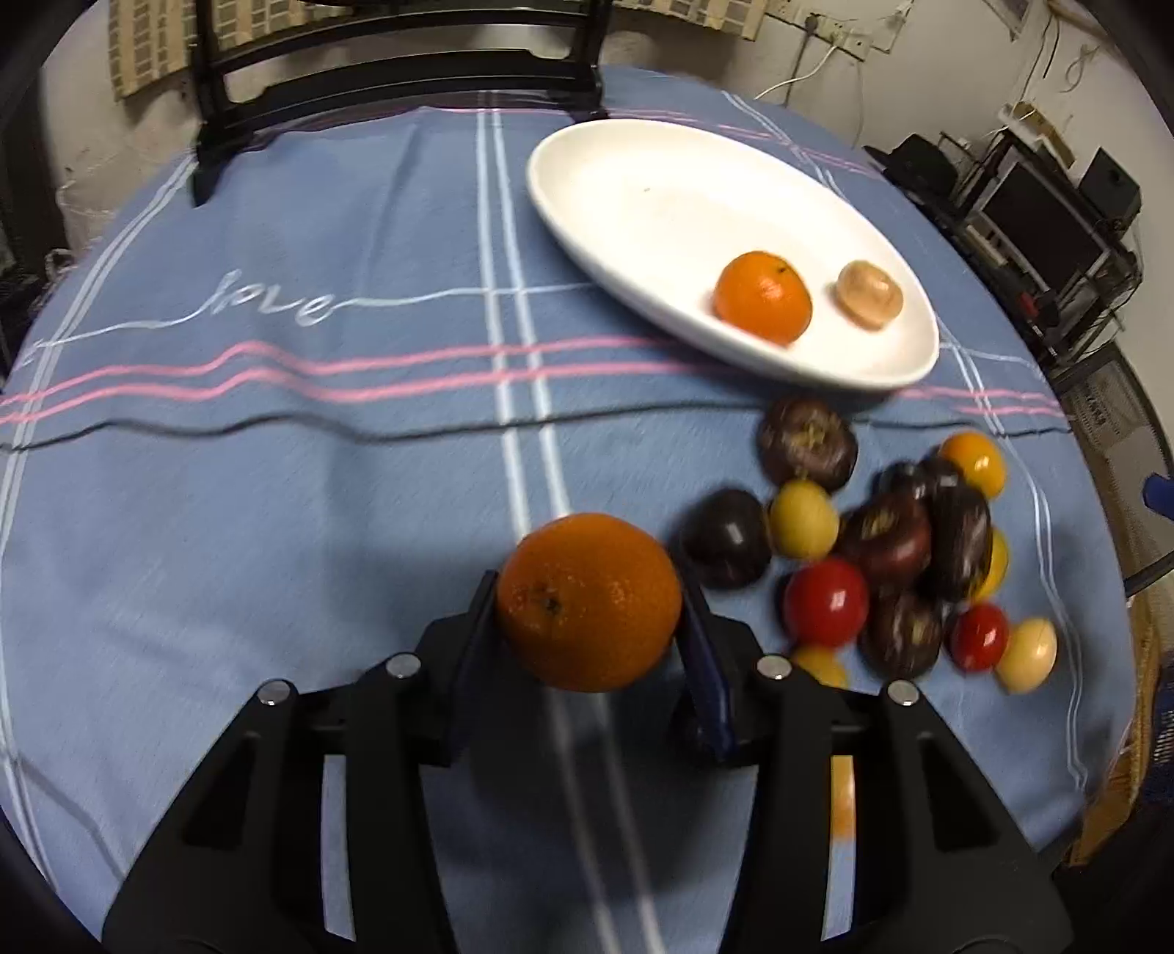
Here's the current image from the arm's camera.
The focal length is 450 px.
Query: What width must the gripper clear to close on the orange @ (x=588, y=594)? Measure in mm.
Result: 42
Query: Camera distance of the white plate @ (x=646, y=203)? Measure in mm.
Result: 241
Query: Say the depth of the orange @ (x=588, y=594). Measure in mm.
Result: 94
